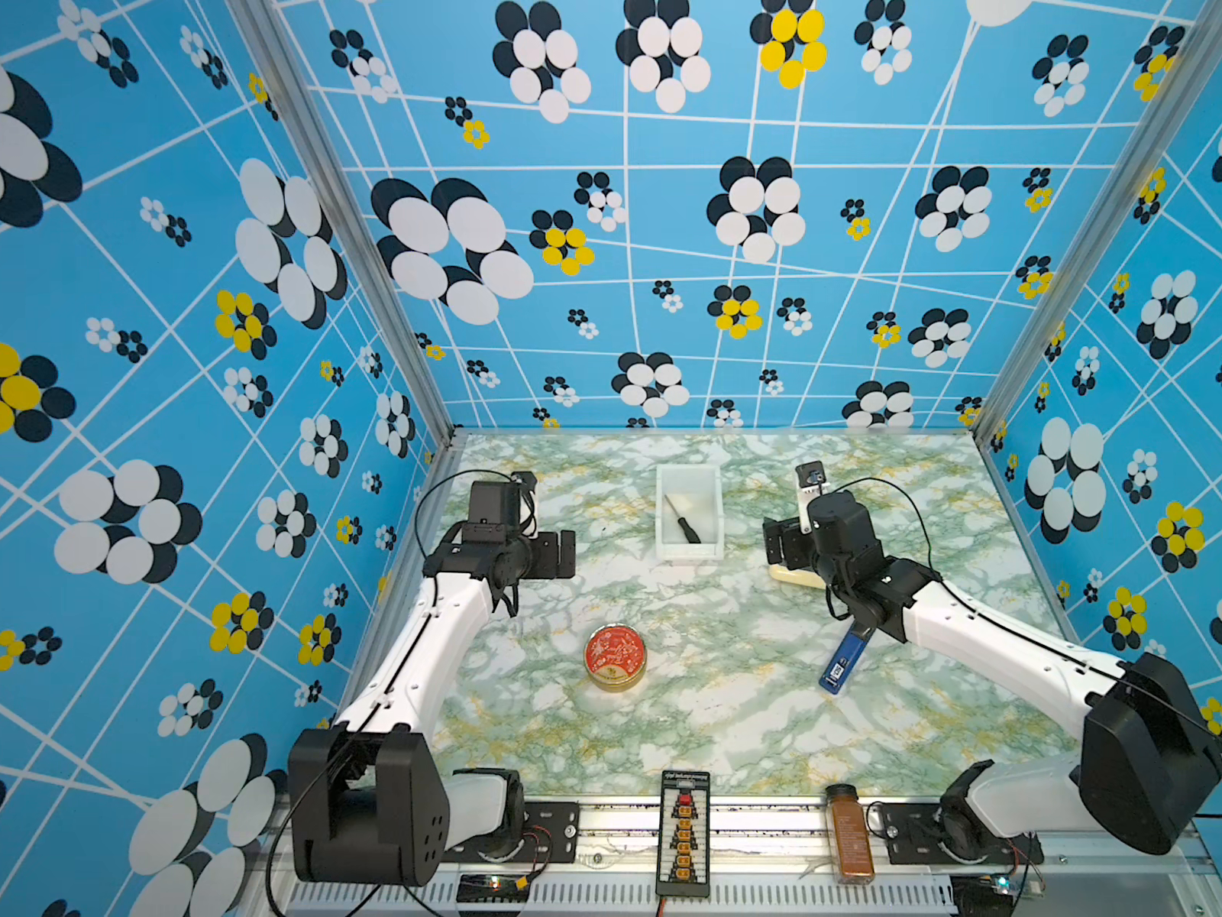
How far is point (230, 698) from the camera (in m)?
0.697
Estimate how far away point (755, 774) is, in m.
0.800
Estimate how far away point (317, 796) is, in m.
0.403
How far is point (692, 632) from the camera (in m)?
0.938
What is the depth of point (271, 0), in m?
0.699
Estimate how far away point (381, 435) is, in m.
1.039
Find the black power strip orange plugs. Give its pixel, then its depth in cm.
(683, 870), 70.6 cm
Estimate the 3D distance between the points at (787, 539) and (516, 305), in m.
0.657
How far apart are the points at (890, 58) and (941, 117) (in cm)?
11.4
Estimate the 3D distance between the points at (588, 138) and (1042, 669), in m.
0.867
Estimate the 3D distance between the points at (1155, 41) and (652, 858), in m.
1.242
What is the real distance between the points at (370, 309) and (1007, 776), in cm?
115.4
